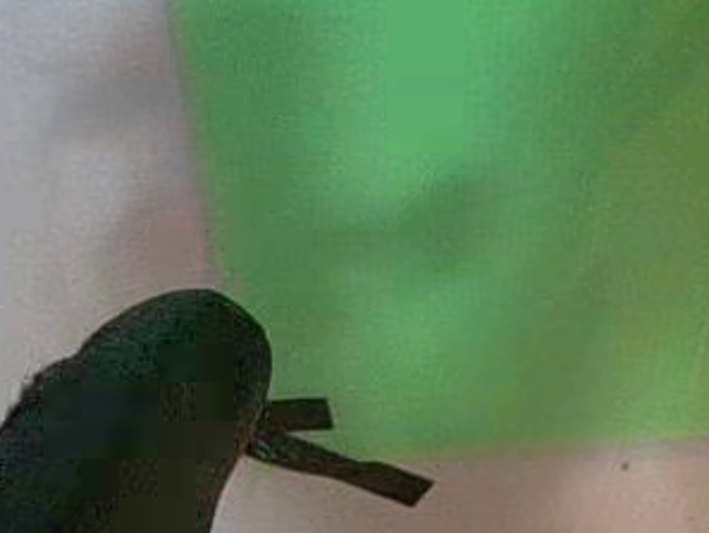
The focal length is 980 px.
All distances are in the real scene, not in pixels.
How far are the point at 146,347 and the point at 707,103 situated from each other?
23.3 cm

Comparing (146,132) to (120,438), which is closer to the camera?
(120,438)

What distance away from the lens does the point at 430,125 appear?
27.8cm

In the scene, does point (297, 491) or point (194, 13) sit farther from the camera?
point (297, 491)

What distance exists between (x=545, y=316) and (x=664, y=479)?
0.114 metres

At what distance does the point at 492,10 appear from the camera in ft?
0.844

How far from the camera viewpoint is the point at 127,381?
80 mm

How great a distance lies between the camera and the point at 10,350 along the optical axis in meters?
0.325

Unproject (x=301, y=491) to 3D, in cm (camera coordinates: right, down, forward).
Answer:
(-1.9, 8.6, 37.7)

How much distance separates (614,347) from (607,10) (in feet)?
0.423

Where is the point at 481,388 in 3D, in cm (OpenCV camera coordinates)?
(4.6, 4.4, 34.6)

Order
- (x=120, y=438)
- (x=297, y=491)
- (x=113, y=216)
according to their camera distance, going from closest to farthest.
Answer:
1. (x=120, y=438)
2. (x=113, y=216)
3. (x=297, y=491)

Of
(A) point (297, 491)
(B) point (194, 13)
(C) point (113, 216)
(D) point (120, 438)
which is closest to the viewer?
(D) point (120, 438)

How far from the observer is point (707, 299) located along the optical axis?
1.069 feet

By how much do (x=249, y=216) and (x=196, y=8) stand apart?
0.217 feet

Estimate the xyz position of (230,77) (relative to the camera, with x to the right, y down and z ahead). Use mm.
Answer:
(-33, -51, 268)

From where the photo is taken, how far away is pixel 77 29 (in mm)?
258

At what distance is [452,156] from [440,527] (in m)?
0.179

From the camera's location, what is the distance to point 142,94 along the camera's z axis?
270 mm

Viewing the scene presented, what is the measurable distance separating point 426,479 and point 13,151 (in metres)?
0.193

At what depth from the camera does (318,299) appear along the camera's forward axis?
317mm

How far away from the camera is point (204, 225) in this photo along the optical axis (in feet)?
0.976
